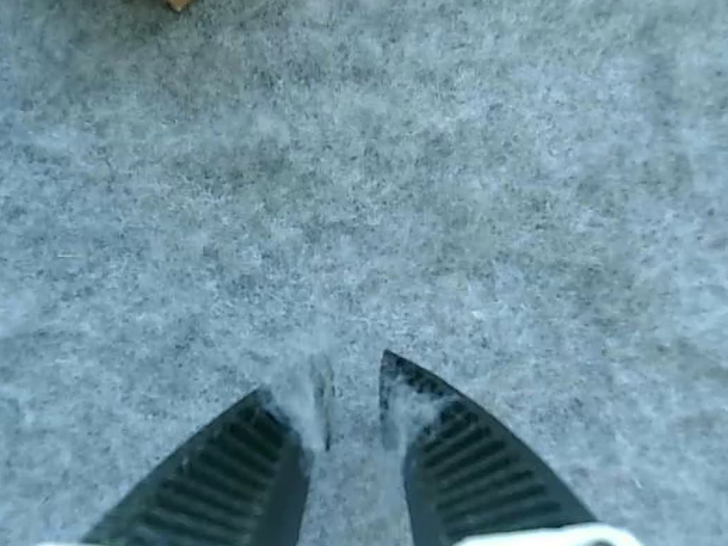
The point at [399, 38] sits 14.0 cm from the camera.
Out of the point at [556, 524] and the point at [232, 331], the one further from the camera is the point at [232, 331].
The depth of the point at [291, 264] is 13.7 cm.
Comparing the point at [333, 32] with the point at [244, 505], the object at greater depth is the point at [333, 32].
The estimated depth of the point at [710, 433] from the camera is 12.7 cm.
